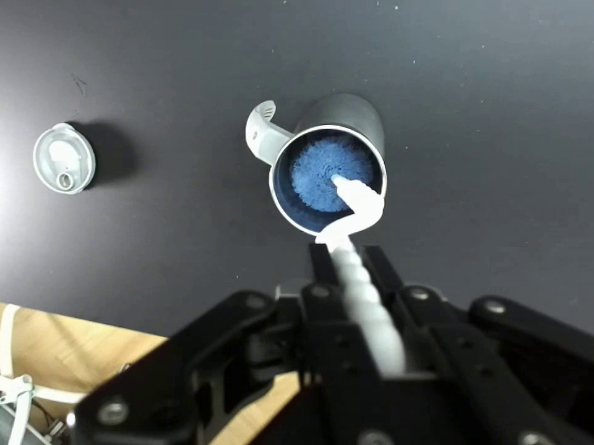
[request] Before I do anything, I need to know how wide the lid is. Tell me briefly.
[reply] 89 millimeters, roughly.
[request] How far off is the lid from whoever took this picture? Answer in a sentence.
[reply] That's 615 millimeters.
